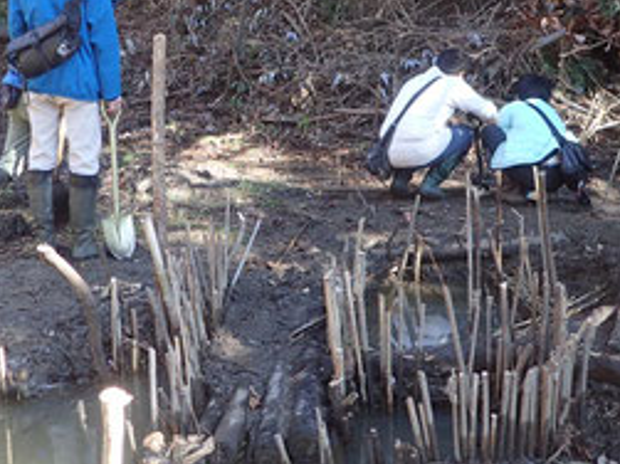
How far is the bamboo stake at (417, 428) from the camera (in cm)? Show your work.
Edge pixels: (410, 396), (425, 460)
True size ≈ 22.5 cm
Size in the image = √((425 − 410)² + (460 − 396)²) = 66 px
Focal length ≈ 980 px
Distance = focal length × true size ÷ size in the image = 980 × 22.5 ÷ 66 = 334.1 cm
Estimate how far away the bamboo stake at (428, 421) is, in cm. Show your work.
Edge pixels: (420, 371), (434, 459)
True size ≈ 30.2 cm
Size in the image = √((434 − 420)² + (459 − 371)²) = 89 px
Distance = focal length × true size ÷ size in the image = 980 × 30.2 ÷ 89 = 332.5 cm
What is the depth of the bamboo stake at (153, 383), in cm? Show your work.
Edge pixels: (151, 347), (155, 430)
True size ≈ 30.0 cm
Size in the image = √((155 − 151)² + (430 − 347)²) = 83 px
Distance = focal length × true size ÷ size in the image = 980 × 30.0 ÷ 83 = 354.2 cm
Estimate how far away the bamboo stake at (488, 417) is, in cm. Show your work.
Edge pixels: (486, 372), (488, 462)
True size ≈ 30.2 cm
Size in the image = √((488 − 486)² + (462 − 372)²) = 90 px
Distance = focal length × true size ÷ size in the image = 980 × 30.2 ÷ 90 = 328.8 cm
